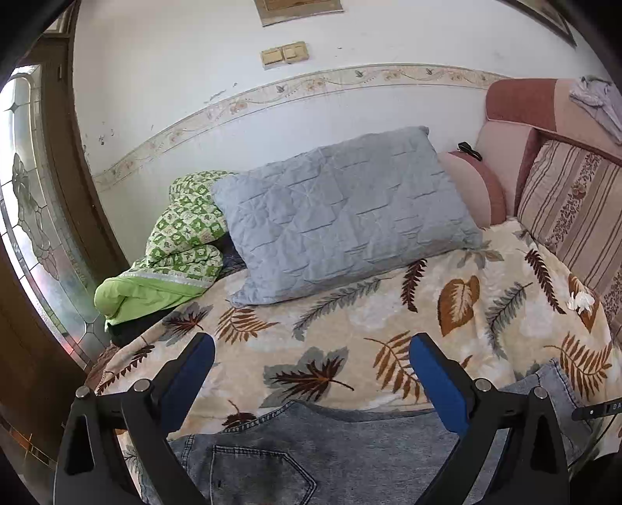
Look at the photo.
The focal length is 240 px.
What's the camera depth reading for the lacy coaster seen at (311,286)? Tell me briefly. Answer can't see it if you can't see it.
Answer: can't see it
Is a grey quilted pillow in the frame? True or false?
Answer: True
